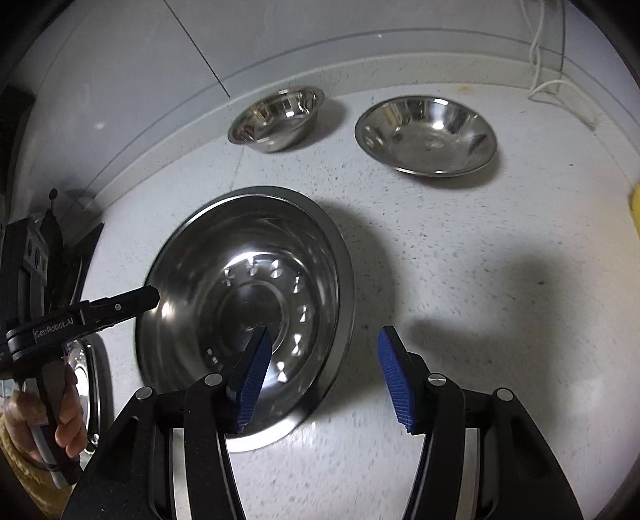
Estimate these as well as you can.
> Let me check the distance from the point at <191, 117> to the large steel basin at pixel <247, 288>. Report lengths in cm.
34.2 centimetres
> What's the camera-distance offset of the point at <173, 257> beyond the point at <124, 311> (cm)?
5.2 centimetres
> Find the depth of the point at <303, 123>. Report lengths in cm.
23.5 centimetres
